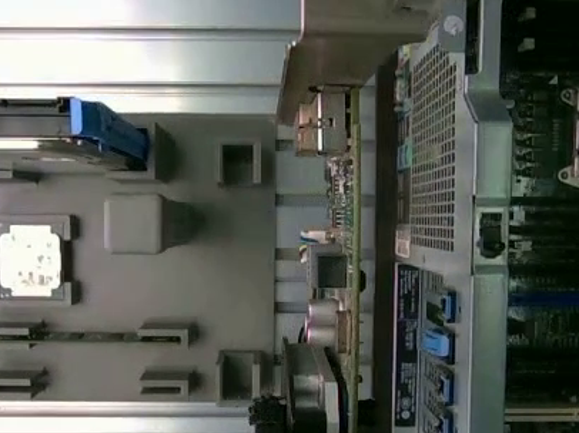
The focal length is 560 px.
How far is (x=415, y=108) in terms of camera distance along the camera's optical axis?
1.161 feet

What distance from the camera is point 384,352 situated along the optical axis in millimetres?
400

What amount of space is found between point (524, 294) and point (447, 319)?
6.13 inches

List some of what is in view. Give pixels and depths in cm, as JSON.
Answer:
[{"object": "narrow silver metal bracket", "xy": [344, 26], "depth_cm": 10.7}]

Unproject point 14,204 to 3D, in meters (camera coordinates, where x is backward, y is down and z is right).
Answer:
(-0.403, -0.009, -0.199)

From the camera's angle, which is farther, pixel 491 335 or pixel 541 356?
pixel 541 356

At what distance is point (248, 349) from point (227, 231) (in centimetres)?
8.8

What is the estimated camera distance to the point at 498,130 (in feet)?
0.812

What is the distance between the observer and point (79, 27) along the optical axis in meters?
0.412

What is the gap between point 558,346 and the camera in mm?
400

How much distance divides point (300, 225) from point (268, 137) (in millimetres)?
68

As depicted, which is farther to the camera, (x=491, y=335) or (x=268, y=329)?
(x=268, y=329)

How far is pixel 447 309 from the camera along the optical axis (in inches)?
10.63

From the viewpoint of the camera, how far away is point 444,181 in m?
0.291

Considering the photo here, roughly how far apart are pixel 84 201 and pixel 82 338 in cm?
9.8

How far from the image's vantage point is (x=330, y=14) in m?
0.107

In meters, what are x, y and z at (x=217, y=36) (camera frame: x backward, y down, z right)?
(-0.414, -0.130, -0.052)

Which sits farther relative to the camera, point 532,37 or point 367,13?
point 532,37
